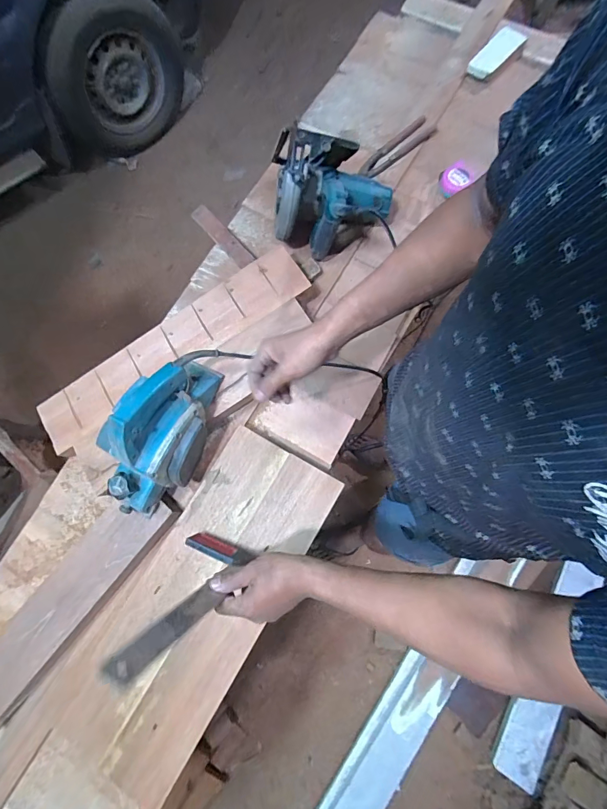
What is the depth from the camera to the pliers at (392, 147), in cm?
83.5
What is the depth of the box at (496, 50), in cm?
83.8
